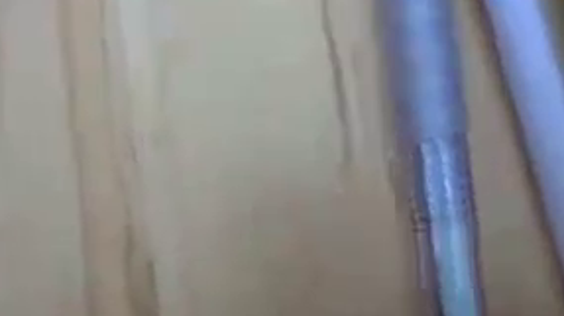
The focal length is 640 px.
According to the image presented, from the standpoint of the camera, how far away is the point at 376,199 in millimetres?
99

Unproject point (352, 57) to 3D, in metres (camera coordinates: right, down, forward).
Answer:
(0.011, -0.015, 0.101)

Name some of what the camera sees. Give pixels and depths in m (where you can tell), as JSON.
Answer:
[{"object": "clear purple pen", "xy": [439, 216]}, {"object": "white pen", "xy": [543, 136], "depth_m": 0.096}]

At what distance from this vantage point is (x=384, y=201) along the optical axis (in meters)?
0.099

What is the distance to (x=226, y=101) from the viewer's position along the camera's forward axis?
0.101 metres

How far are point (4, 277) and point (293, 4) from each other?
0.196 feet

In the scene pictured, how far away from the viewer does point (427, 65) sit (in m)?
0.098

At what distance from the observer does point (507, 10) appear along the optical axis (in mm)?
98

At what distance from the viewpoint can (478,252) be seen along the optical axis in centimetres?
9.7

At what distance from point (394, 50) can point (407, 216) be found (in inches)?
1.02

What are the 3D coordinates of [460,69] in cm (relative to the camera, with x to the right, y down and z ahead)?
(2.8, -1.4, 10.0)

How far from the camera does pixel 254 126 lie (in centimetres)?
10.0

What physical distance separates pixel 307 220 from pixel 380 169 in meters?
0.014

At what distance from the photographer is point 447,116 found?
3.86 inches
